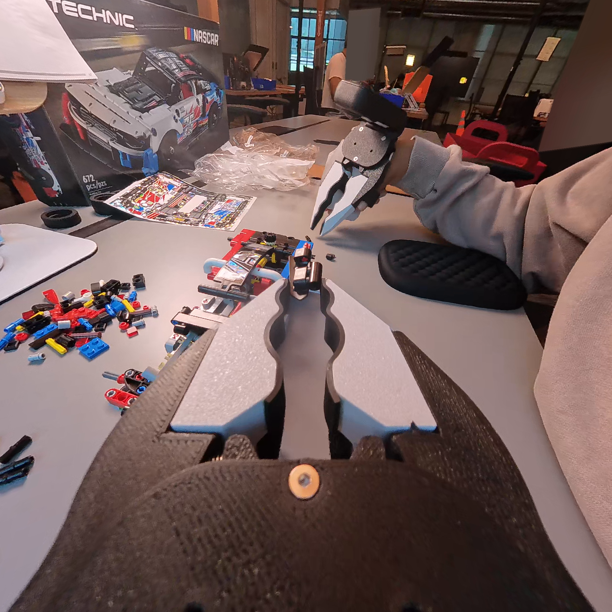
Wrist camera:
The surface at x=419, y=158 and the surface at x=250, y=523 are 452 mm apart.
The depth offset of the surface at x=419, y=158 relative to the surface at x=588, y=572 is 232 mm.
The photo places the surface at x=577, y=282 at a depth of 227 mm.
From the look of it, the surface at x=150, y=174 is 506 mm from the camera.
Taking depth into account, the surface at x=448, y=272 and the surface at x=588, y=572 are 273 mm apart.
